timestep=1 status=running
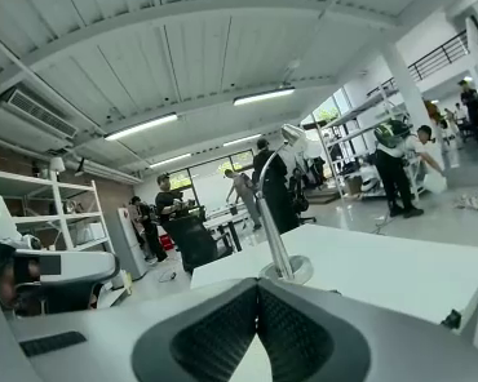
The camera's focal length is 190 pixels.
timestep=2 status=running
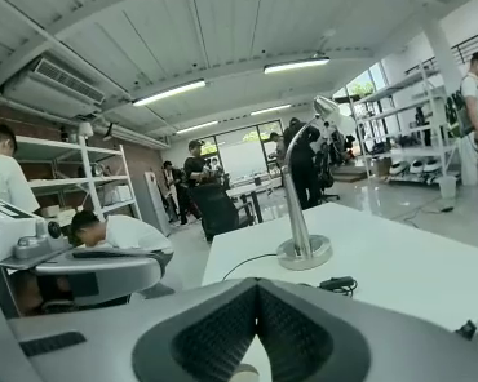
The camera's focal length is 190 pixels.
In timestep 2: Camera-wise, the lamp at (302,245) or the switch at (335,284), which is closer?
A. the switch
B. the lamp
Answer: A
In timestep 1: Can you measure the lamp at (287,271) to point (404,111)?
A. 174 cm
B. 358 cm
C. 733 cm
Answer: B
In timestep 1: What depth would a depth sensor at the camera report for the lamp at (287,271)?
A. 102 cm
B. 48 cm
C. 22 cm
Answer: B
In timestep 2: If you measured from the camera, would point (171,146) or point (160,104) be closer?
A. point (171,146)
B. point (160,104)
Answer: B
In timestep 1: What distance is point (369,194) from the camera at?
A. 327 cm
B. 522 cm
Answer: A
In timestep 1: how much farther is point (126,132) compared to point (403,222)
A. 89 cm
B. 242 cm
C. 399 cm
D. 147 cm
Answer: A
